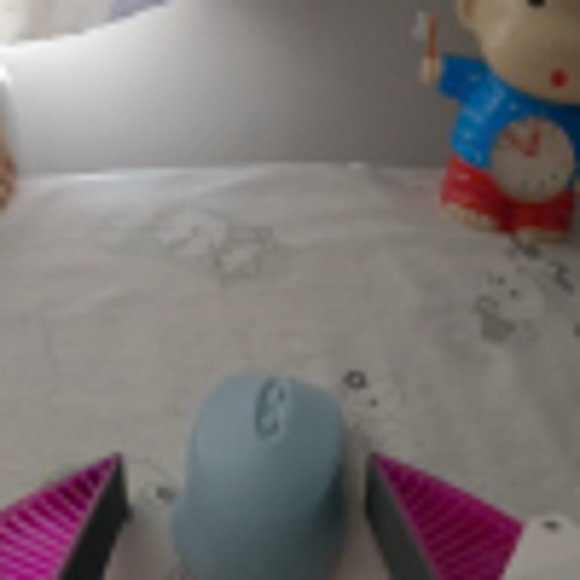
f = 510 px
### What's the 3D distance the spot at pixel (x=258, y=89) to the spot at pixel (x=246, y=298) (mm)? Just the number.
415

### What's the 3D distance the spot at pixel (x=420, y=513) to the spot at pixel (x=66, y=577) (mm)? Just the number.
88

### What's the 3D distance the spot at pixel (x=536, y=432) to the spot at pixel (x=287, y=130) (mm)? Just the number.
527

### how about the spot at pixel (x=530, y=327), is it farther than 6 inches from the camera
yes

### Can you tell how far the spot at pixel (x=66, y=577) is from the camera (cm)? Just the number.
8.8

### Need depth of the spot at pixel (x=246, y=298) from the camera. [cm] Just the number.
29.0

